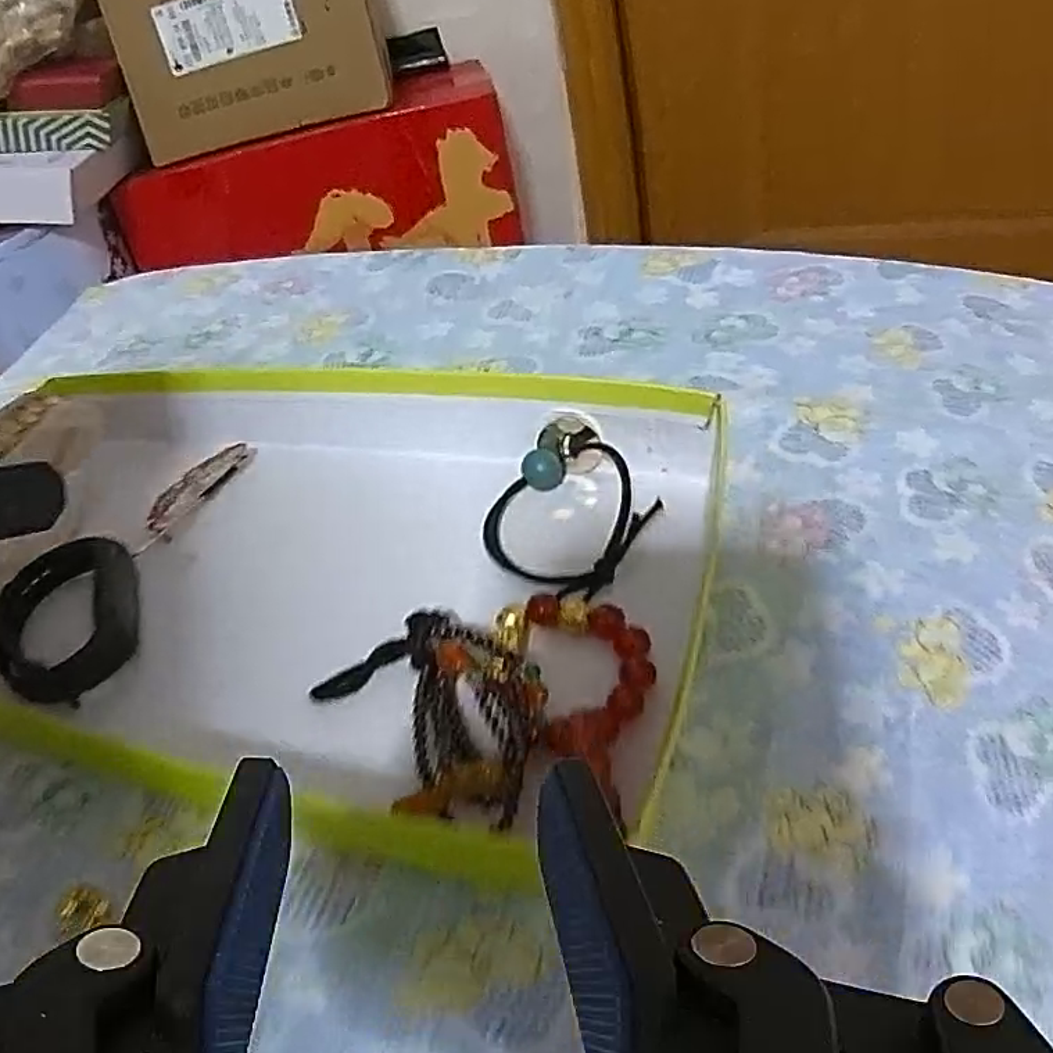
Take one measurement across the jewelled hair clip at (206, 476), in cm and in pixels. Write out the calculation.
Real size ≈ 4.9 cm
Endpoints: (147, 530), (245, 442)
Apparent size = √((245 - 147)² + (530 - 442)²) = 132 px
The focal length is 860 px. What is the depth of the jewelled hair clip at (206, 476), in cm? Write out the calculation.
Distance from the camera = focal length · real size / apparent size = 860 · 4.9 / 132 = 31.9 cm
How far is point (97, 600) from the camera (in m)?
0.258
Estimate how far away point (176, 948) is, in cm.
7.9
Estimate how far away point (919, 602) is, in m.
0.210
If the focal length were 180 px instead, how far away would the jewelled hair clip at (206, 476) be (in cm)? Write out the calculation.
Distance from the camera = focal length · real size / apparent size = 180 · 4.9 / 132 = 6.7 cm
